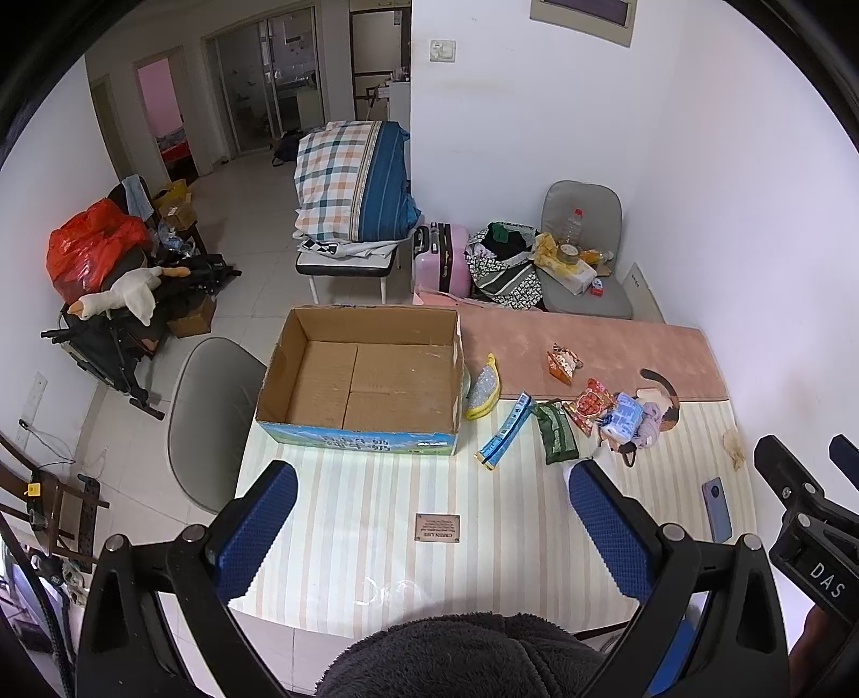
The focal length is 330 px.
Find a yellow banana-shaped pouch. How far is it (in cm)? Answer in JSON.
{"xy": [483, 387], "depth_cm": 64.2}
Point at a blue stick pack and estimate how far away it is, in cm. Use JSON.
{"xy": [508, 429], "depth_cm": 60.9}
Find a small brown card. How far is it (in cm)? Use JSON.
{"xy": [436, 528], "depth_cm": 52.8}
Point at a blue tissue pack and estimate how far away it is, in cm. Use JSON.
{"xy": [623, 416], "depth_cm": 61.0}
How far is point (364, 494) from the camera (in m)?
0.555
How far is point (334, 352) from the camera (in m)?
0.704
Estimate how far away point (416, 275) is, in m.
1.335
